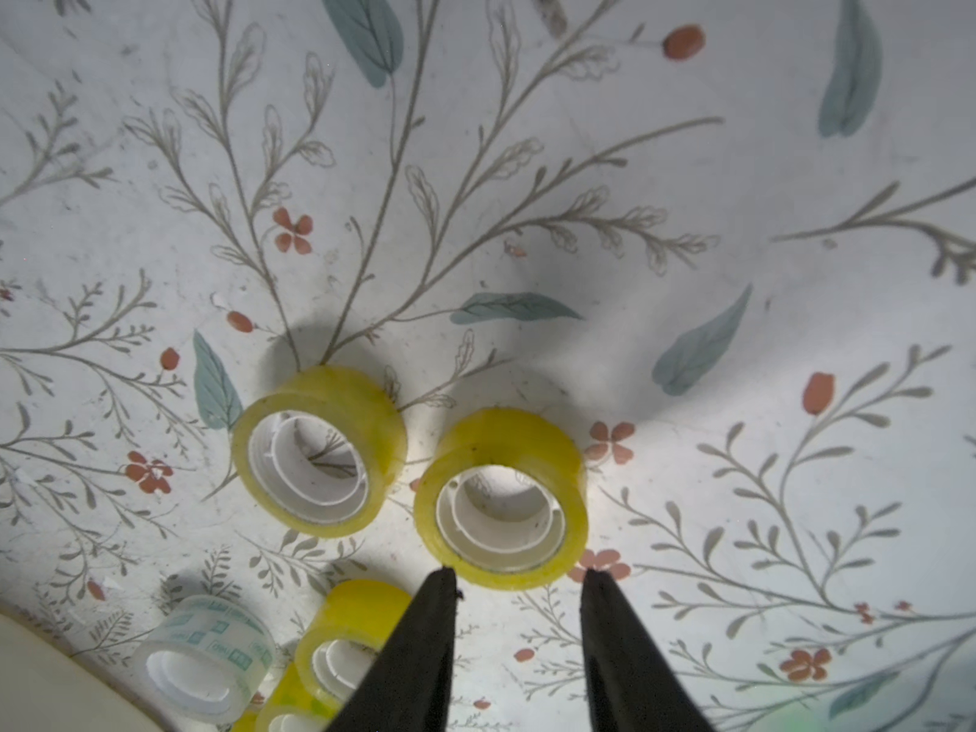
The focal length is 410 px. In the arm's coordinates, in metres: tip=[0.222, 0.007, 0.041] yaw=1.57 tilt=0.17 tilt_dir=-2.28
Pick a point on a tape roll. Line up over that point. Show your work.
Tape roll: pixel (501, 520)
Where the gripper would land: (538, 510)
Gap right in the picture ≈ -0.012 m
Gap up in the picture ≈ -0.012 m
Picture right, in the arm's axes = (cos(yaw), sin(yaw)) = (cos(1.57), sin(1.57)) = (0.001, 1.000)
Picture up, in the arm's axes = (-sin(yaw), cos(yaw)) = (-1.000, 0.001)
Move = gap right × picture right + gap up × picture up = -0.012 × (0.001, 1.000) + (-0.012) × (-1.000, 0.001) = (0.012, -0.012) m
Target = tip + move = (0.222, 0.007) + (0.012, -0.012) = (0.234, -0.005) m
Length of the move = √(0.012² + (-0.012)²) = 0.017 m
Lined up to begin with (within 0.02 m)? 0.017 < 0.02, so yes
